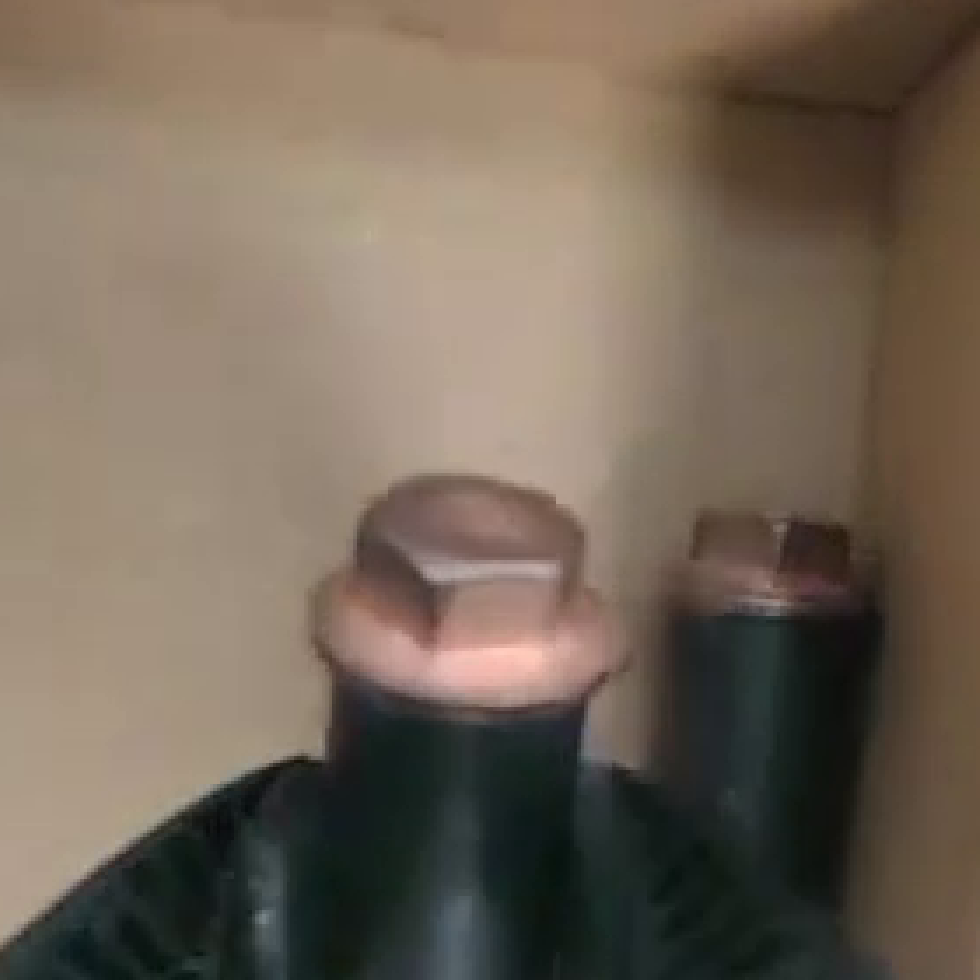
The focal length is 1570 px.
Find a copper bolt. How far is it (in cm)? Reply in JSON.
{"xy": [750, 558], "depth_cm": 14.5}
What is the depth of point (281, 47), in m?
0.17
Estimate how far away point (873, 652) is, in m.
0.15
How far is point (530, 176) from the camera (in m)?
0.17
